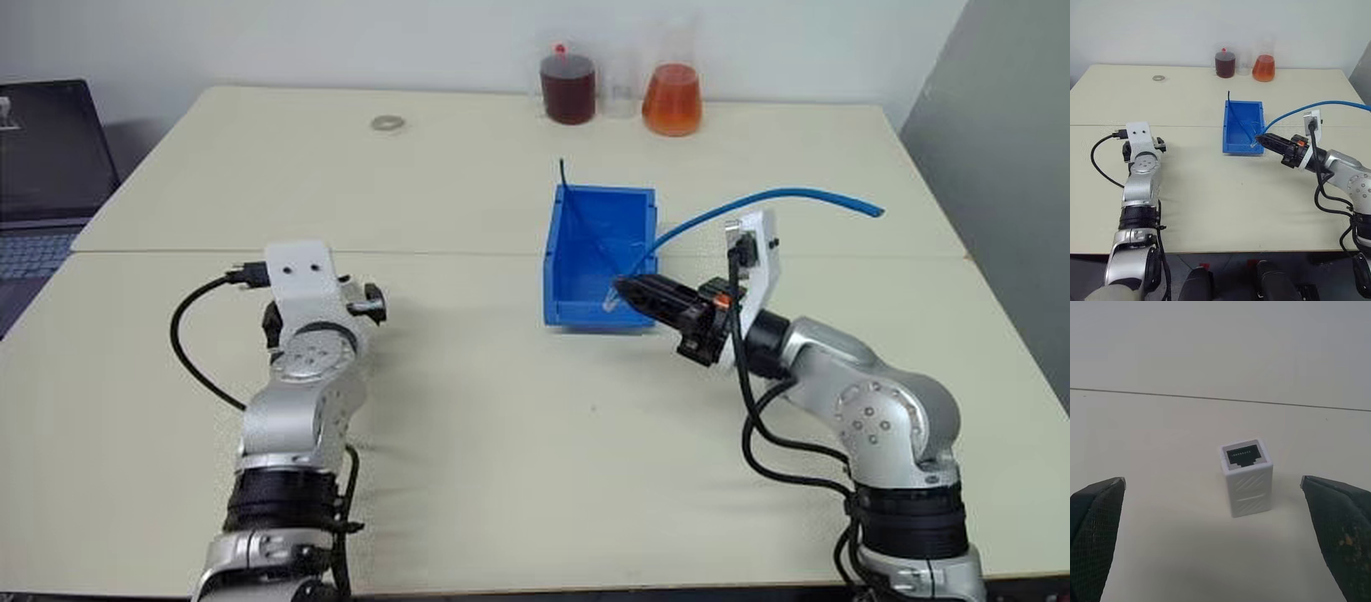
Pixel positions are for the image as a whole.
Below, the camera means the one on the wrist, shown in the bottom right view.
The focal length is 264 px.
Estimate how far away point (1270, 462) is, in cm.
11.8
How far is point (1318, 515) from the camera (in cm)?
8.9
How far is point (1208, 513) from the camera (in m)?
0.144
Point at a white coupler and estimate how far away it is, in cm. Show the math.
Location: (1247, 478)
Opposite edges: (1226, 481), (1272, 472)
Apparent size = sqrt((1272 - 1226)**2 + (481 - 472)**2) = 47 px
True size ~ 2.2 cm
Distance = focal length * true size / apparent size = 264 * 2.2 / 47 = 12.4 cm
